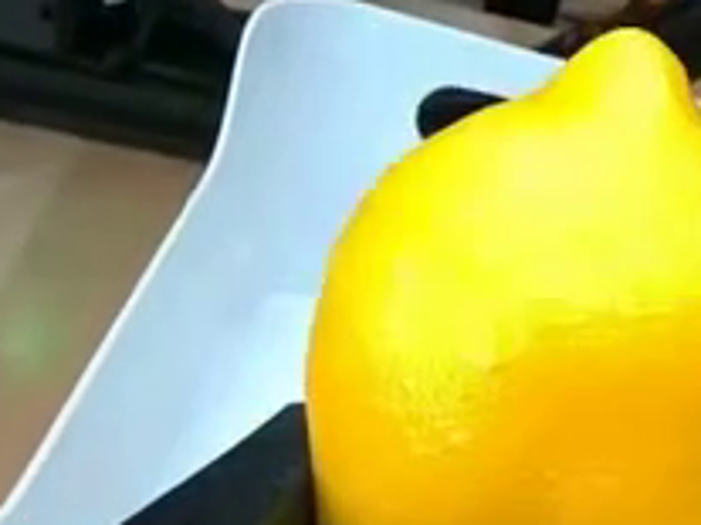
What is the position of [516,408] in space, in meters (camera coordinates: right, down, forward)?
(0.012, 0.011, 0.079)

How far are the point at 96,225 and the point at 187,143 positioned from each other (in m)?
0.046

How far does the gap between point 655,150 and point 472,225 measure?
15 mm

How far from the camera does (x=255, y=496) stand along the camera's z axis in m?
0.087

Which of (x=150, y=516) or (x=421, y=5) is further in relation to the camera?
(x=421, y=5)

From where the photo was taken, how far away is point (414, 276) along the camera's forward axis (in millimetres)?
85

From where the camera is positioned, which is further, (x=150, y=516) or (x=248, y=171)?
(x=248, y=171)

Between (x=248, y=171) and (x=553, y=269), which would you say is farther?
(x=248, y=171)

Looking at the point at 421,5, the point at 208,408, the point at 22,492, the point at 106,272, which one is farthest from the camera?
the point at 421,5

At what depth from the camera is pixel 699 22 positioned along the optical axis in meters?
0.305

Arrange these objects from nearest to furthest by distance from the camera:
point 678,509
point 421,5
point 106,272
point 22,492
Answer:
1. point 678,509
2. point 22,492
3. point 106,272
4. point 421,5

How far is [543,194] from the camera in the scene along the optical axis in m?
0.083

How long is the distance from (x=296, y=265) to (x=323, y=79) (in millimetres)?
47

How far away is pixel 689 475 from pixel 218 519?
3.5 centimetres

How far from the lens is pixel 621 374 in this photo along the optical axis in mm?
77

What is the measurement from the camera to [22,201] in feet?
1.009

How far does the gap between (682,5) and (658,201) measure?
0.250 metres

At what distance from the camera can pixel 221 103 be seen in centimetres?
34.5

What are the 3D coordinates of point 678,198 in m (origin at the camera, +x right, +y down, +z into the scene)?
(0.025, -0.005, 0.081)

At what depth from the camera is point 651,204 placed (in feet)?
0.265

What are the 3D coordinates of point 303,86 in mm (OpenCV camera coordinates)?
(-10, -41, 257)

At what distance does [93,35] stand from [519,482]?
287 millimetres

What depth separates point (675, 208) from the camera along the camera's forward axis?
0.263 feet
